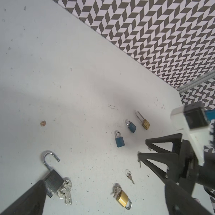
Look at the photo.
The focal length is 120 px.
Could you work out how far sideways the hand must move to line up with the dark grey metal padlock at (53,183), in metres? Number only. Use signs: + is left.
0.09

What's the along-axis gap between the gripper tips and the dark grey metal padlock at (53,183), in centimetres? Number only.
8

